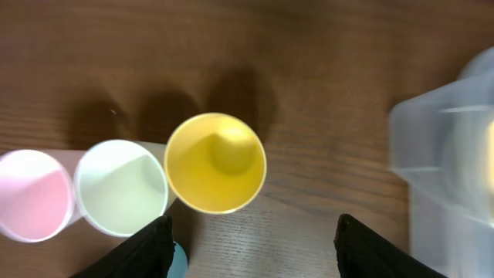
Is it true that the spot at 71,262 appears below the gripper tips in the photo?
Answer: yes
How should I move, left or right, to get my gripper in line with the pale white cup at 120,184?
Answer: left
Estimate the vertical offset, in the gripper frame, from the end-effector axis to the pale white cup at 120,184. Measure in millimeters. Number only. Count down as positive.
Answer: 70
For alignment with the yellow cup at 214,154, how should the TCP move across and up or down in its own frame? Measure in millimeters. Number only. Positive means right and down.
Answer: -36, 61
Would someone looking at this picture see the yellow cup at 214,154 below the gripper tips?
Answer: no
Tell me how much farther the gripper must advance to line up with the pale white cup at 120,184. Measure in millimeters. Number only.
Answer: 123
